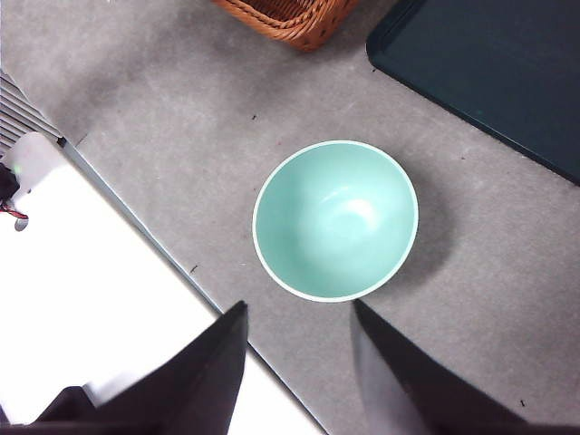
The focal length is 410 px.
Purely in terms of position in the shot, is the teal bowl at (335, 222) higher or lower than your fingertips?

Higher

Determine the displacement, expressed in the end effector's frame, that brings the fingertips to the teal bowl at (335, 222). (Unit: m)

0.031 metres to the right; 0.055 metres down; 0.209 metres forward

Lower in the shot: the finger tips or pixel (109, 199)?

The finger tips

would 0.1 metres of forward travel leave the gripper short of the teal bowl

Yes

